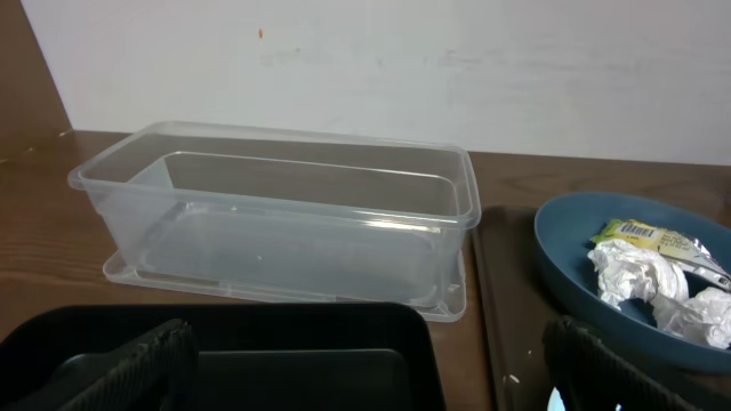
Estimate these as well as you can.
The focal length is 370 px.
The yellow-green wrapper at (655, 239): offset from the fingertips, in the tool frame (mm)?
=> right 260 millimeters, then down 101 millimeters, then forward 216 millimeters
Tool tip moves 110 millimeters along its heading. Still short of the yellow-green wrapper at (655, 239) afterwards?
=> yes
